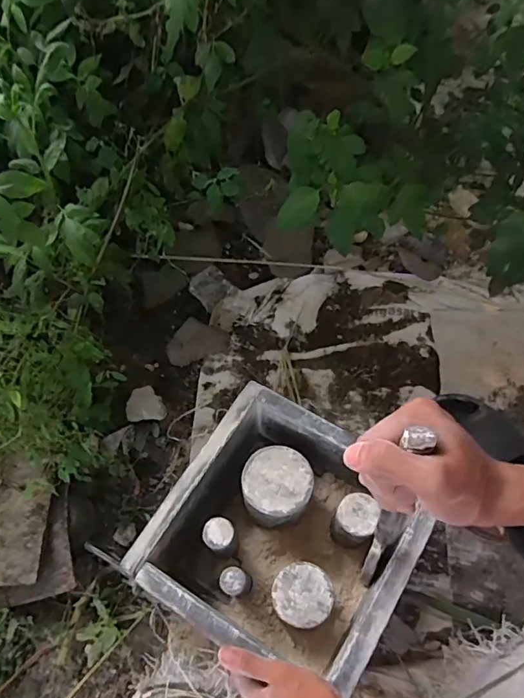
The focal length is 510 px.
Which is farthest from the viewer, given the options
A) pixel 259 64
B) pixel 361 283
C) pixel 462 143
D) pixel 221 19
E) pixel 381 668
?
pixel 462 143

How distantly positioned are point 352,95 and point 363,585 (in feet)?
2.304

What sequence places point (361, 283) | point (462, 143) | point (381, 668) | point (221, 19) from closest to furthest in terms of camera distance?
point (381, 668) → point (221, 19) → point (361, 283) → point (462, 143)

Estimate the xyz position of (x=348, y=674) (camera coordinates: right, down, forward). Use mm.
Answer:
(76, 287, 422)

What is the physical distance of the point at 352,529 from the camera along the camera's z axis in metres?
0.499

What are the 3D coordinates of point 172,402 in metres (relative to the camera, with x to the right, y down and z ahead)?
(-0.124, 0.076, 0.694)

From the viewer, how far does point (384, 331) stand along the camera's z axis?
75.6 centimetres

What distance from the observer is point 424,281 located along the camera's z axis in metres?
0.784

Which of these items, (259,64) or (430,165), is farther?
(430,165)

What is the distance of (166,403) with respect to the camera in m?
0.689

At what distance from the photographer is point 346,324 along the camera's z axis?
2.520 ft

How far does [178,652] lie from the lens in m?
0.535

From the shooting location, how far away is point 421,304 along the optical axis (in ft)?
2.540

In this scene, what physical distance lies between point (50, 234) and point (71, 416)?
0.215 metres

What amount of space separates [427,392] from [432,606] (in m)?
0.280

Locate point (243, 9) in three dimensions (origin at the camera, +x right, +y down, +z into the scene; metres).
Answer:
(-0.022, -0.367, 0.594)

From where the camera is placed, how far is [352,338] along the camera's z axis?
0.749 metres

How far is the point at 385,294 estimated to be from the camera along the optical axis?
30.76 inches

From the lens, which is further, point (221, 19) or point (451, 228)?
point (451, 228)

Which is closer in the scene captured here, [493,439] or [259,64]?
[493,439]

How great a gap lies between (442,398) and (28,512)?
1.777ft

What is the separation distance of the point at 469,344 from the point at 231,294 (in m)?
0.354

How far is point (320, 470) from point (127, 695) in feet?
1.088
